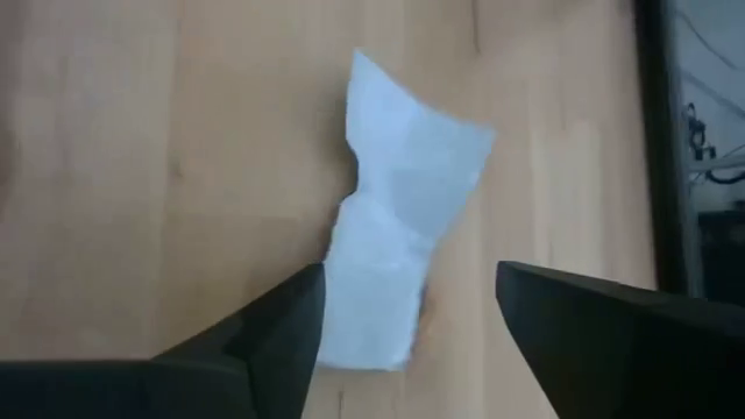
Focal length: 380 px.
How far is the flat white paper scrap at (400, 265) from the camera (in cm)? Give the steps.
Real size ≈ 10.7 cm
Opposite edges: (386, 369), (422, 103)
Size in the image = √((422 - 386)² + (369 - 103)²) = 268 px
Distance from the camera = focal length × real size / size in the image = 380 × 10.7 / 268 = 15.2 cm
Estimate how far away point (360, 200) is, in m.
0.143
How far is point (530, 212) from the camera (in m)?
0.206
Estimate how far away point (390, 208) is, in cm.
14.9
